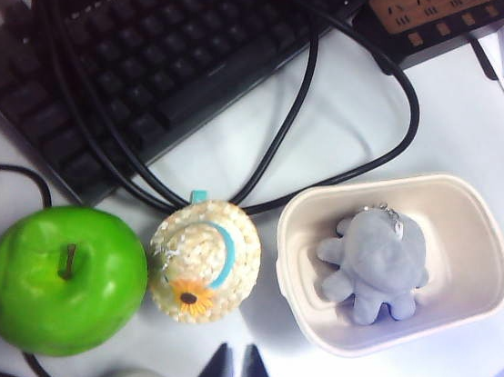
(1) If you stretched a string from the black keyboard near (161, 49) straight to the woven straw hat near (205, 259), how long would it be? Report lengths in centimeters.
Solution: Roughly 16.3 centimeters.
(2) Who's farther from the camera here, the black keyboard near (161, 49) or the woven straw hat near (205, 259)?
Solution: The black keyboard sits farther back.
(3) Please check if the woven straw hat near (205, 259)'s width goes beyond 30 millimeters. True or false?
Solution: True
